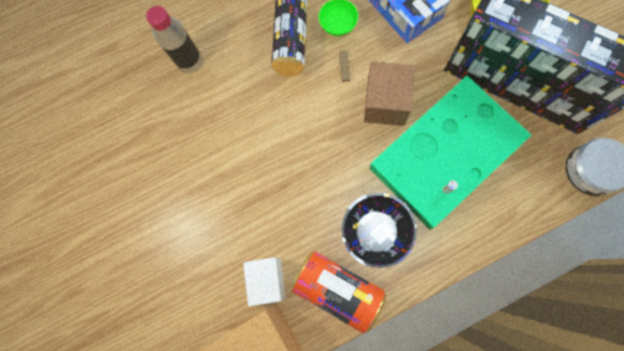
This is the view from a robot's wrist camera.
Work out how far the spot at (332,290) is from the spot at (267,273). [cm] 9.5 centimeters
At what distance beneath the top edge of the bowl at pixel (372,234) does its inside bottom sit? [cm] 2.9 centimeters
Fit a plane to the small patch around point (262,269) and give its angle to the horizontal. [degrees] 0 deg
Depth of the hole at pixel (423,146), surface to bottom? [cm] 0.4 centimeters
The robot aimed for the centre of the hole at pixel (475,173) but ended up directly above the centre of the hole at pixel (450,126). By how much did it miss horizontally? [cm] 8.1 centimeters
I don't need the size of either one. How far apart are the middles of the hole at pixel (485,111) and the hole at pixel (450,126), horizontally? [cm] 6.0 centimeters
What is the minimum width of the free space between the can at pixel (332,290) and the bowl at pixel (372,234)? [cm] 1.7 centimeters
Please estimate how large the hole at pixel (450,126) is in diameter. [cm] 2.5 centimeters
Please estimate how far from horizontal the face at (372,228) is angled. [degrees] 0 deg
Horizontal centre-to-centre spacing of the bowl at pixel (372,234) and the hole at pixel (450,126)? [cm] 19.5 centimeters
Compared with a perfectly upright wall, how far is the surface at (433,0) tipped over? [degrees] 90 deg
